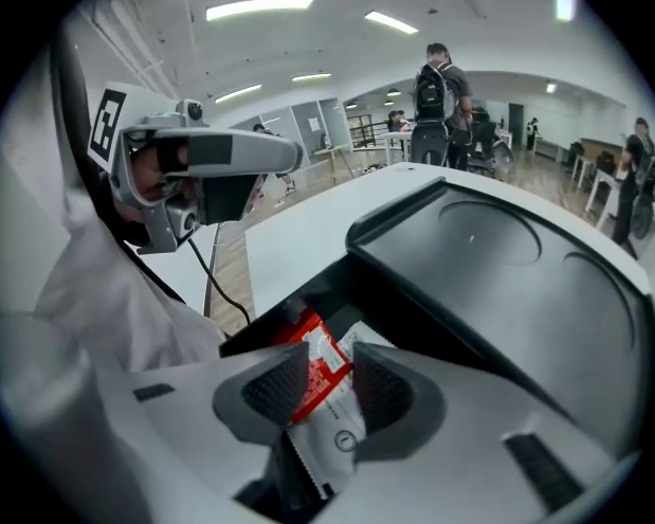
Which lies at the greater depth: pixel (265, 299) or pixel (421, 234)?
Pixel (265, 299)
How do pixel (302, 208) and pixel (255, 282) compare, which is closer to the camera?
Pixel (255, 282)
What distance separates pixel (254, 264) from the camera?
About 27.2 cm
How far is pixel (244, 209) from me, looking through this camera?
About 15.2 cm
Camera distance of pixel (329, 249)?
About 23.8 cm
